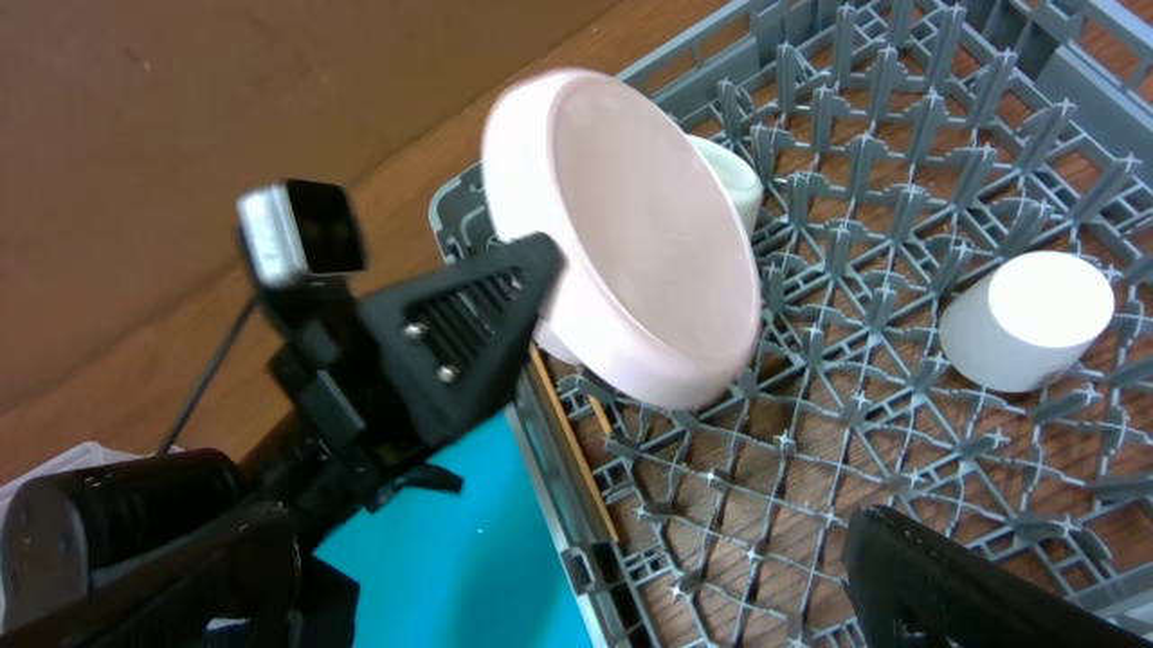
- Where along the depth axis is the white cup @ <1031, 315>, counting from the camera? Use cm.
- Approximately 32.7 cm.
- open gripper how much for the white cup @ <1031, 315>? Use cm.
- Approximately 9.2 cm.
- Tell me the distance between the camera and the white bowl @ <602, 180>. Use cm.
- Approximately 25.5 cm.
